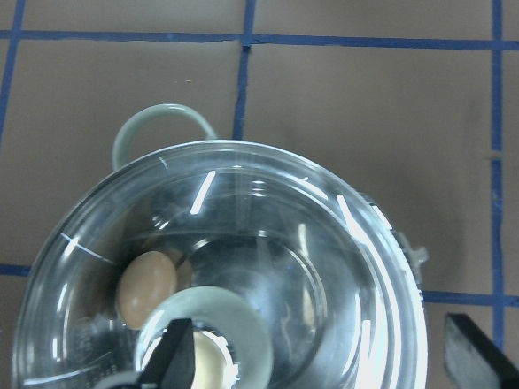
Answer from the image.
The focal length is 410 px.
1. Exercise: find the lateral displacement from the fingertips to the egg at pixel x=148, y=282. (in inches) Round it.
Best guess: 4 in left.
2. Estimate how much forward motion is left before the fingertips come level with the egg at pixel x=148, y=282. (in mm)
About 140 mm.
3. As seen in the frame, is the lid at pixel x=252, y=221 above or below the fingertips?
The lid at pixel x=252, y=221 appears above the fingertips in the frame.
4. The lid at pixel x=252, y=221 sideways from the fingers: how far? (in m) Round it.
For the lid at pixel x=252, y=221: 0.04 m left.
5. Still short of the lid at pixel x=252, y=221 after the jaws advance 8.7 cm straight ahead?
yes
